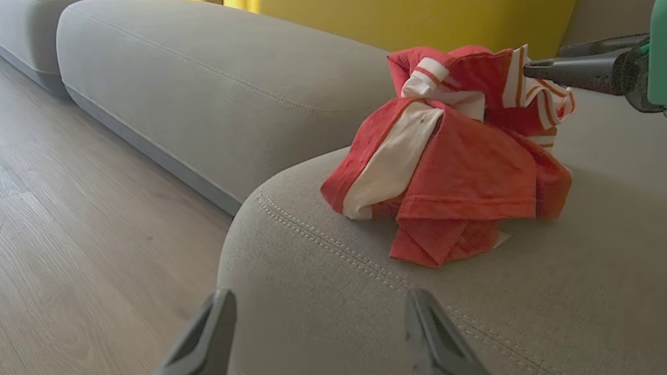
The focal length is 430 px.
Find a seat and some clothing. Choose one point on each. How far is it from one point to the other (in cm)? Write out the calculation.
Seat: at (606, 300), depth: about 33.8 cm
Clothing: at (457, 151), depth: about 33.1 cm
Gap across the image: about 16.9 cm
Depth gap = 33.8 - 33.1 = 0.7 cm
Total distance = sqrt(gap across the image^2 + depth gap^2) = sqrt(16.9^2 + 0.7^2) = 16.9 cm
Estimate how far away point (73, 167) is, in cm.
114.5
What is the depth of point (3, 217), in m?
0.93
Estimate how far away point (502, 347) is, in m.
0.31
